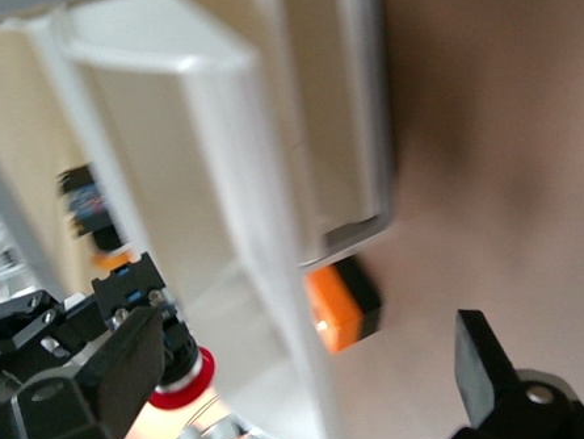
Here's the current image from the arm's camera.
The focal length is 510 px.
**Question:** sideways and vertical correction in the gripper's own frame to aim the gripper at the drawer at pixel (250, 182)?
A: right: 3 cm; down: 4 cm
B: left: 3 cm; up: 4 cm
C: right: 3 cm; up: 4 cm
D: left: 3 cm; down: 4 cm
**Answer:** B

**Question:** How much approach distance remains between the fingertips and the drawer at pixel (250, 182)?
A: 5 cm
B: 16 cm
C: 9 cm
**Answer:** C

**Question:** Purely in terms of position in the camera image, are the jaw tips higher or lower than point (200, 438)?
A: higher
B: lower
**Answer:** A

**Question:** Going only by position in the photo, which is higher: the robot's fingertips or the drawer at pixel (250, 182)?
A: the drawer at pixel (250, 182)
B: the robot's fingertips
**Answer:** A

